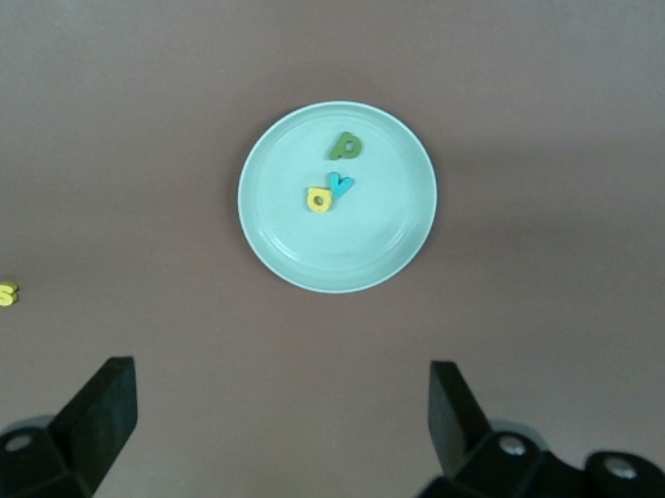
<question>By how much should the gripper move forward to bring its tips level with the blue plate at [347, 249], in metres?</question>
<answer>The blue plate at [347, 249] is 0.370 metres ahead.</answer>
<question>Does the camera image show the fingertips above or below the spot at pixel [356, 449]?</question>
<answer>The fingertips appear above the spot at pixel [356, 449] in the camera image.</answer>
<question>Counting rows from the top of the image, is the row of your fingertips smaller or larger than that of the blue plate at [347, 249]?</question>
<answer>The row number is larger for the fingertips.</answer>
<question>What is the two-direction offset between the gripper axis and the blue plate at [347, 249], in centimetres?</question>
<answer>To center the blue plate at [347, 249] on the tool axis, the gripper moves 4.3 centimetres right and 4.7 centimetres down.</answer>
